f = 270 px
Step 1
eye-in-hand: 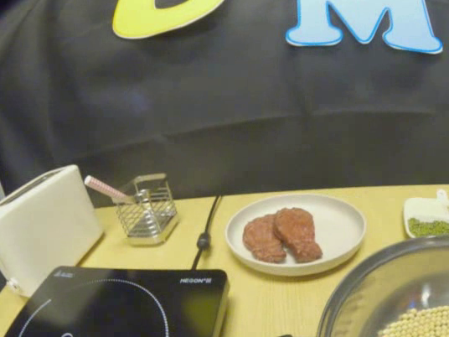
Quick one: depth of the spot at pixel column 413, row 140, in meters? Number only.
0.496

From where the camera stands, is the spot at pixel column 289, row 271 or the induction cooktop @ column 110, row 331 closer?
induction cooktop @ column 110, row 331

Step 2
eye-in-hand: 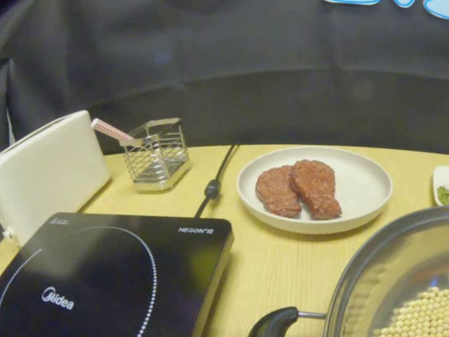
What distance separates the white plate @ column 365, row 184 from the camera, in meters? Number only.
0.352

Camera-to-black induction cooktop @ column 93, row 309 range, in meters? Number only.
0.172

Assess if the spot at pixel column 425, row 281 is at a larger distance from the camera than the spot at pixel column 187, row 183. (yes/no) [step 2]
No.

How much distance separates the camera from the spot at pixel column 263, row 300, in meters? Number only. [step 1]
0.272

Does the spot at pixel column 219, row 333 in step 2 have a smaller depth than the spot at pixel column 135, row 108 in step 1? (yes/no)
Yes.

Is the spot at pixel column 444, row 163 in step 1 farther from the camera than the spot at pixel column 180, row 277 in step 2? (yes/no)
Yes.

